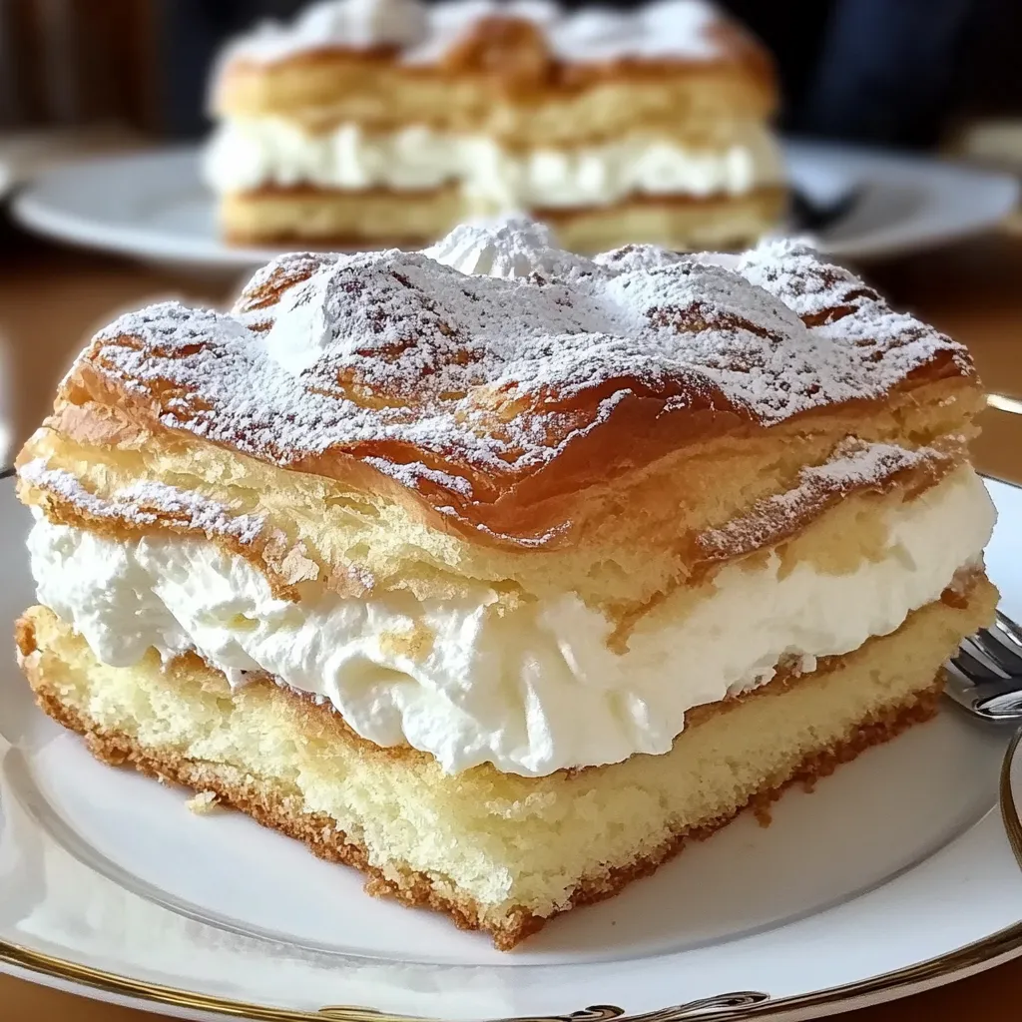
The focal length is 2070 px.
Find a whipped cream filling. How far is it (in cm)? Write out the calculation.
Pixel: (501, 653)
Endpoints: (43, 603), (980, 553)
Apparent size = sqrt((980 - 43)^2 + (603 - 553)^2) = 938 px
Physical size: about 11.1 cm
Distance from the camera = focal length * physical size / apparent size = 2070 * 11.1 / 938 = 24.5 cm
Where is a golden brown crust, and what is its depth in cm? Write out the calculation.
Pixel: (548, 403)
Endpoints: (61, 396), (970, 368)
Apparent size = sqrt((970 - 61)^2 + (396 - 368)^2) = 909 px
Physical size: about 11.0 cm
Distance from the camera = focal length * physical size / apparent size = 2070 * 11.0 / 909 = 25.0 cm
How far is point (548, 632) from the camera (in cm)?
23.3
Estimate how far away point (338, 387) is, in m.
0.244
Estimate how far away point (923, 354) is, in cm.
27.1
